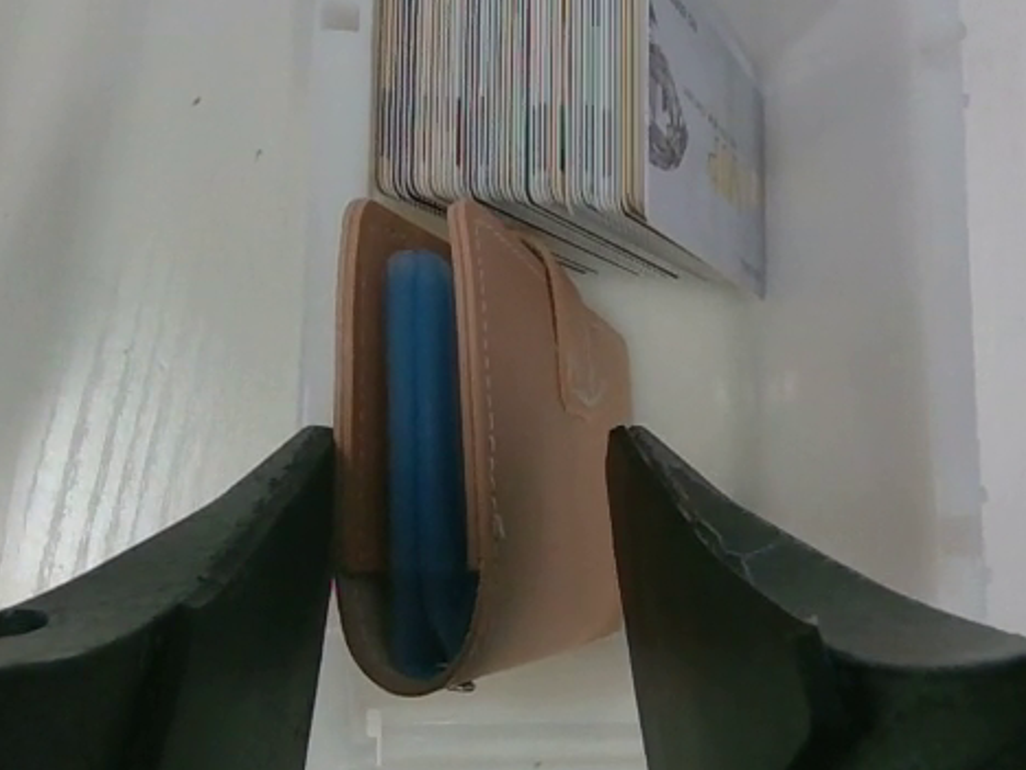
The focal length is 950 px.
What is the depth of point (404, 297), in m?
0.145
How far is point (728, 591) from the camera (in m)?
0.083
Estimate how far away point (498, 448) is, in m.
0.139
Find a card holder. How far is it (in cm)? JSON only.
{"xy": [542, 356], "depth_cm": 15.9}
